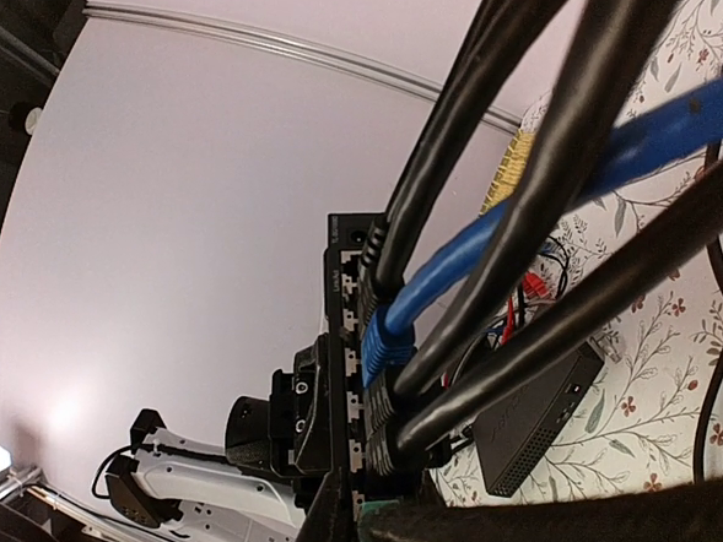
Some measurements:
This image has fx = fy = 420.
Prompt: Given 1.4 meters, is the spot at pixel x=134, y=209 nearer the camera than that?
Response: Yes

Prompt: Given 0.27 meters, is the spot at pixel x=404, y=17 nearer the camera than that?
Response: No

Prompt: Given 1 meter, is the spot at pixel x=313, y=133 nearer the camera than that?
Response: Yes

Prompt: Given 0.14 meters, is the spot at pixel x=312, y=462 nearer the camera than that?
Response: No

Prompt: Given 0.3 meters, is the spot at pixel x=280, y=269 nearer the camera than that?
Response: No

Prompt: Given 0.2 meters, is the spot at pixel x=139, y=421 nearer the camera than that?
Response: No

